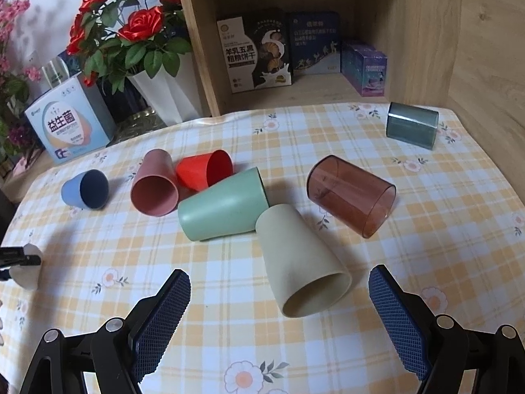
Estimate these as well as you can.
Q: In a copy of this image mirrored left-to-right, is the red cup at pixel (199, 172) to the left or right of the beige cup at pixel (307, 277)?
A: right
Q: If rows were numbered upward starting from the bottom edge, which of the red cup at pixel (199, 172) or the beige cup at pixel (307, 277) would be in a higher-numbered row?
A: the red cup
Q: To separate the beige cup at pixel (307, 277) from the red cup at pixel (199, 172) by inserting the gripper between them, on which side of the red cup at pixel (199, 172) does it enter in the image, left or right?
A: right
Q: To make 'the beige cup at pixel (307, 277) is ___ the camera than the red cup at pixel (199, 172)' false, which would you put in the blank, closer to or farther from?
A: farther from
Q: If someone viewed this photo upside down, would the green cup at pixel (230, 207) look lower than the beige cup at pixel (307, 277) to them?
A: yes
